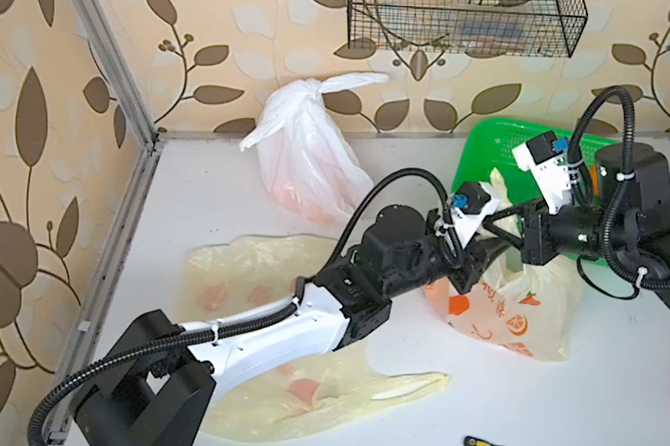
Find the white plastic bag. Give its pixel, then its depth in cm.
(313, 171), 100.2 cm
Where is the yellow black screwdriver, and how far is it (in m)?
(482, 445), 0.820 m
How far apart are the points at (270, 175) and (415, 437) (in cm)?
53.0
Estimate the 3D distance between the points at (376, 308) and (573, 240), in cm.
23.3
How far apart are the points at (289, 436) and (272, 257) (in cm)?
30.0
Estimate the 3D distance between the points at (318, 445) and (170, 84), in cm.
76.0
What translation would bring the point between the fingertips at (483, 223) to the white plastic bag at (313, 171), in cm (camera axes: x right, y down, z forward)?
-25.4, -7.8, 27.0
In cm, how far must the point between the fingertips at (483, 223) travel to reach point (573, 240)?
13.2
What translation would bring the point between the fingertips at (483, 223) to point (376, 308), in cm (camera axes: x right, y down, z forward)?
-13.7, 9.0, -10.2
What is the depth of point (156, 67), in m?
1.132
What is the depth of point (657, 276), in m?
0.525
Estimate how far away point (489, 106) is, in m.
1.209
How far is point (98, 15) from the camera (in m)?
1.026
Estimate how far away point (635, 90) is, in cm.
118.2
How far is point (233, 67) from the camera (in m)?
1.125
